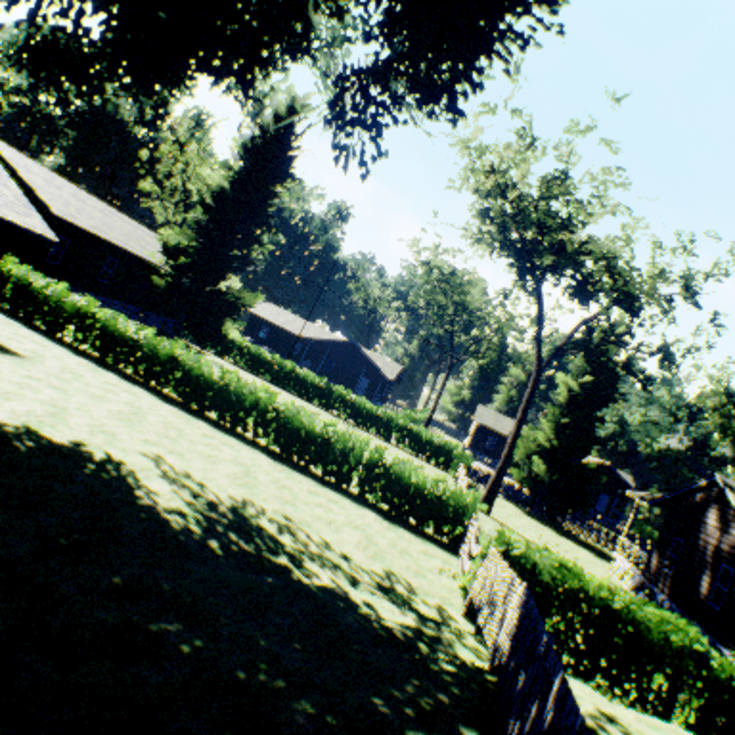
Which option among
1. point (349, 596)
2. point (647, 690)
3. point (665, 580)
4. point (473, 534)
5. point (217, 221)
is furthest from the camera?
point (217, 221)

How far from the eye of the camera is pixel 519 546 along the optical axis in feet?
50.9

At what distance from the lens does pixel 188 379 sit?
23820mm

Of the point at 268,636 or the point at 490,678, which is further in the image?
the point at 490,678

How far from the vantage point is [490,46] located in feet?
41.7

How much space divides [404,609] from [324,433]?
11.7 metres

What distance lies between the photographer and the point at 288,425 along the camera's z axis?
23.2 m

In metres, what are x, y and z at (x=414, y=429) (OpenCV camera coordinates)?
(3.58, 4.54, 48.00)

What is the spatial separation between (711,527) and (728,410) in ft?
141

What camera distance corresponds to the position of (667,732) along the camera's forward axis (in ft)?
36.4

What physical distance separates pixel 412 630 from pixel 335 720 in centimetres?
497

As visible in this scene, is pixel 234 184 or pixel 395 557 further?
pixel 234 184

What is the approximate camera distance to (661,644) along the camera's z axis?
14.5m

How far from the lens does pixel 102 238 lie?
1351 inches

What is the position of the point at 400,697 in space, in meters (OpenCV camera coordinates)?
(0.40, 3.90, 7.88)

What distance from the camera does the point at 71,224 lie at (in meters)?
33.3

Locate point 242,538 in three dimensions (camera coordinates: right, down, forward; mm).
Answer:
(-2619, 3487, 13298)

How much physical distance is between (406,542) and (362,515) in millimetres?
1646

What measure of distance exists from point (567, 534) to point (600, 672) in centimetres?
3125

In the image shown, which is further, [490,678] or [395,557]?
[395,557]

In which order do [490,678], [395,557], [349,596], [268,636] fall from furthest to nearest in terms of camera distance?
[395,557]
[349,596]
[490,678]
[268,636]

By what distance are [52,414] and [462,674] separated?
11.2 m

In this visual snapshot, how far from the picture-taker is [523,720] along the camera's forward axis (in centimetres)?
759
